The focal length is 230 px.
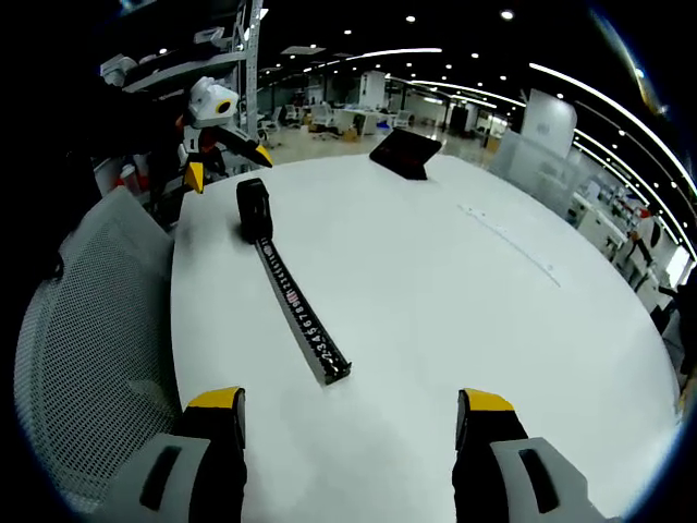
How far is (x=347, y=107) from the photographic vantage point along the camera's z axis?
3814mm

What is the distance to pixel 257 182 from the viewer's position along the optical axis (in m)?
0.305

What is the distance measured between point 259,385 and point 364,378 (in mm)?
94

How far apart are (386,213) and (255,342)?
11.97 inches

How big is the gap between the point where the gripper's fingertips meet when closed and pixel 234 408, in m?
0.071

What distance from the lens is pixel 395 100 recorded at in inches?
169.53

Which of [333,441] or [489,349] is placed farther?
[489,349]

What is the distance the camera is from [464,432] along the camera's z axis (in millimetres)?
75

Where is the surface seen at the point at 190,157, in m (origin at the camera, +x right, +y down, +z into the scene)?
(-0.237, -0.177, 0.244)

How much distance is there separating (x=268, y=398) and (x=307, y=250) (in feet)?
0.655

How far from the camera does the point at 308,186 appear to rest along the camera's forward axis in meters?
0.461

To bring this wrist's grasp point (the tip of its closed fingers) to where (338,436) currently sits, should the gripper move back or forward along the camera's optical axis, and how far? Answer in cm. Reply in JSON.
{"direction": "forward", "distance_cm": 2.8}

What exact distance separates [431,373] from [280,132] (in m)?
5.049

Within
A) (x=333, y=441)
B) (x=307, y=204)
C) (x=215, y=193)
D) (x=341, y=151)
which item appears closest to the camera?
(x=333, y=441)

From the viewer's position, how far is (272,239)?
0.324 metres

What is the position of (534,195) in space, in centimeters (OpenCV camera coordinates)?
(83.9, -37.6, 76.4)

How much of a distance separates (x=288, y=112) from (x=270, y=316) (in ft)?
17.352

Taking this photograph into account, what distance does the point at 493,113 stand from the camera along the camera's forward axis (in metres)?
3.715

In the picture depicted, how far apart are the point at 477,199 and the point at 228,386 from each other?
0.622 metres

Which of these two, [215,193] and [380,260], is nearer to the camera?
[380,260]

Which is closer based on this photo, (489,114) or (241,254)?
(241,254)

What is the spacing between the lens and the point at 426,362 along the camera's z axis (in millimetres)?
205

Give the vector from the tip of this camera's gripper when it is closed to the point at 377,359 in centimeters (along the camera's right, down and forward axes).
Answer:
(2.0, 1.5, 8.1)

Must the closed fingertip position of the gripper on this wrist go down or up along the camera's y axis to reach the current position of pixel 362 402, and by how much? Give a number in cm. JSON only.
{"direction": "down", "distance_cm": 4.4}

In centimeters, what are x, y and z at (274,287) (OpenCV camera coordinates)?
(-8.9, 1.1, 25.8)

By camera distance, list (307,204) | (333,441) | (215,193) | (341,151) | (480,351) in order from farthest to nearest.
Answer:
(341,151)
(215,193)
(307,204)
(480,351)
(333,441)

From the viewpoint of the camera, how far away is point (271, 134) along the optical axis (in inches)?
149.28
